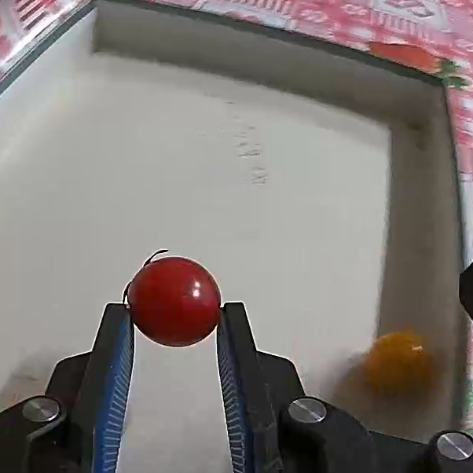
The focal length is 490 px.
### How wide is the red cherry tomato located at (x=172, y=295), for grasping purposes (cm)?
roughly 2.3 centimetres

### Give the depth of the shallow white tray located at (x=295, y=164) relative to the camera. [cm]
It's roughly 22.7 centimetres from the lens.

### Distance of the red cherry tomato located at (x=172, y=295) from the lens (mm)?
Depth: 114 millimetres.

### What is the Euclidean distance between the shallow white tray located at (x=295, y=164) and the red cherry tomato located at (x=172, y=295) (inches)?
My estimate is 5.2 inches.

